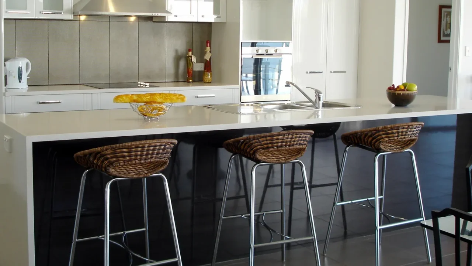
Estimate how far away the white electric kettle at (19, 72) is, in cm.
454.3
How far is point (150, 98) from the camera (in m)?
2.883
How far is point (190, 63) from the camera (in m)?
5.598
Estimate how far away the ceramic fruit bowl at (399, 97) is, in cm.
367.2
